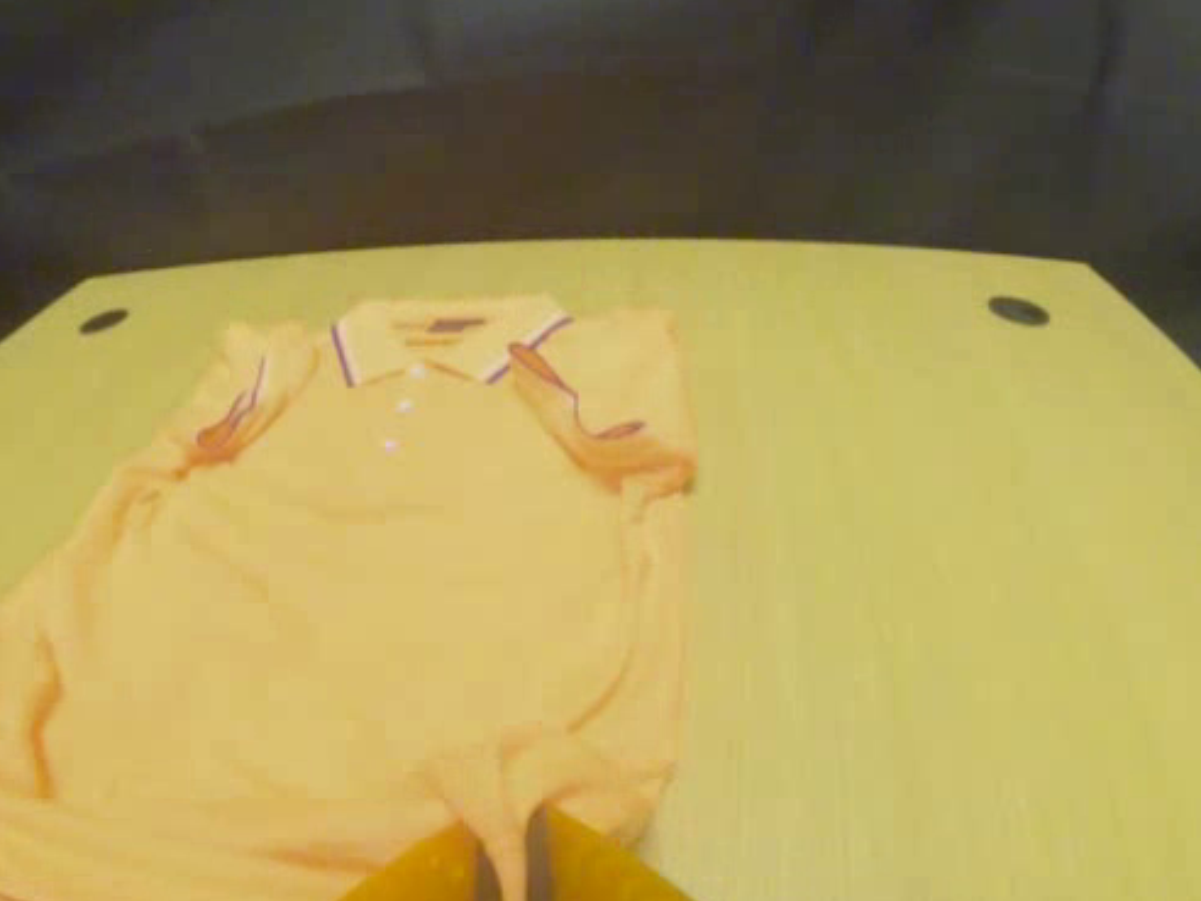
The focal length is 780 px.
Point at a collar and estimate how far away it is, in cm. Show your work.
Pixel: (455, 335)
Opposite edges: (333, 344), (545, 336)
Span in the image = √((545 - 333)² + (344 - 336)²) = 212 px
Actual span ≈ 15.8 cm
Distance = focal length · actual span / span in the image = 780 · 15.8 / 212 = 58.1 cm
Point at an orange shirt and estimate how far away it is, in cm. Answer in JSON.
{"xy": [323, 658], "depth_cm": 32.3}
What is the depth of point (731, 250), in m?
0.672
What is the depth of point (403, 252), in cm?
74.5
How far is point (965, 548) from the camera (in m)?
0.334
